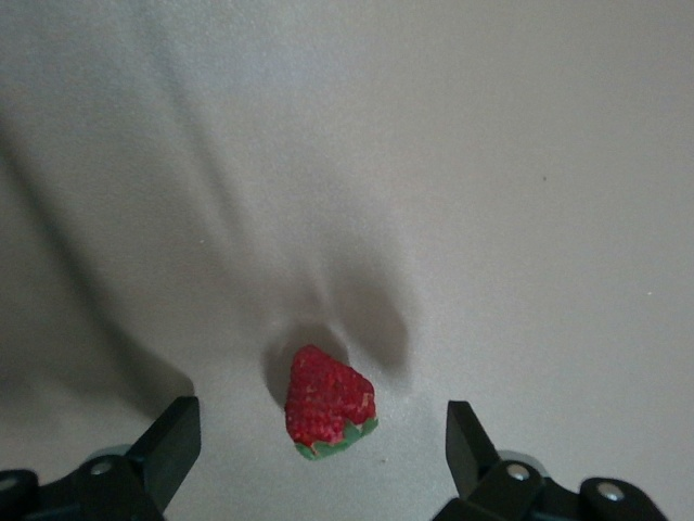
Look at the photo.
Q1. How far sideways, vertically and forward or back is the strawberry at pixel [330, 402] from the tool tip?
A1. right by 0.4cm, up by 2.2cm, back by 3.0cm

